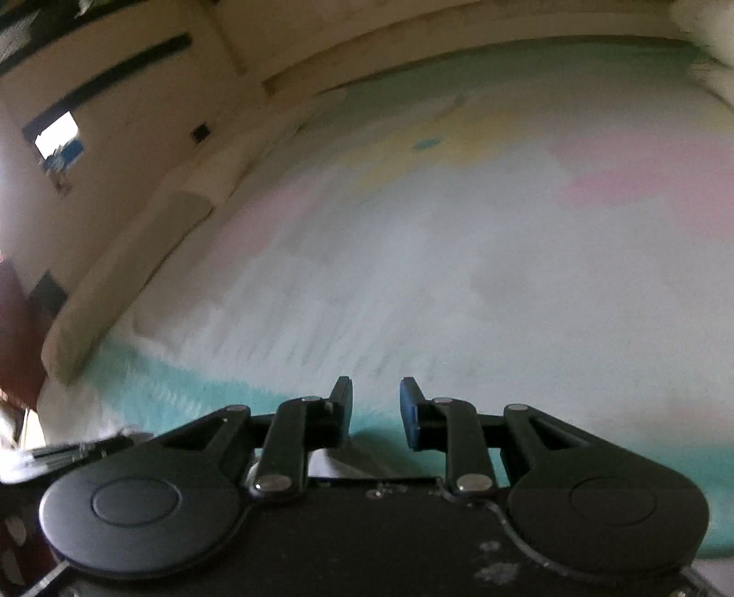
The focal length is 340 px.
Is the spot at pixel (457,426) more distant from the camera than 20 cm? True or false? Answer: false
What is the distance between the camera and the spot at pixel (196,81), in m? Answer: Close to 0.931 m.
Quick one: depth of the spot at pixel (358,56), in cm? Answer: Looks like 106.3 cm.
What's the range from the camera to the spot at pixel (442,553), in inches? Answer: It's roughly 1.6 in from the lens.
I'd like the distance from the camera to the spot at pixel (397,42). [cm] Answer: It's roughly 98.3 cm from the lens.
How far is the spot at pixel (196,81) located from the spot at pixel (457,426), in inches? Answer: 54.4 in or so.
